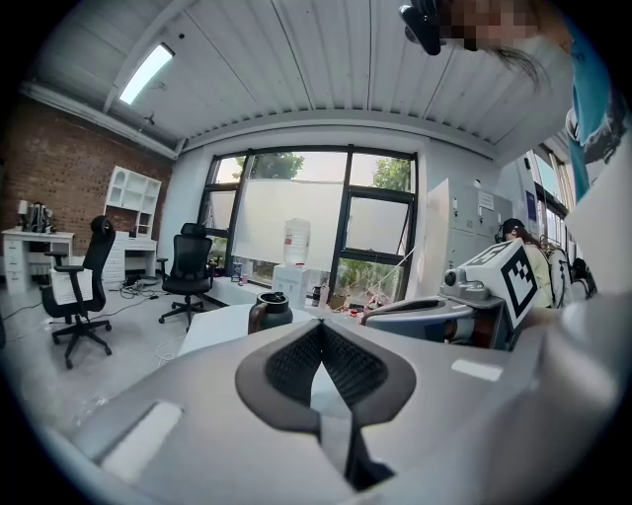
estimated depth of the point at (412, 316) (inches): 4.6
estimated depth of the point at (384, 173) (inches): 70.0
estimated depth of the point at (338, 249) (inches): 71.7
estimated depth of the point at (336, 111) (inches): 56.8
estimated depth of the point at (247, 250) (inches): 84.9
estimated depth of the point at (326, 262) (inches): 74.8
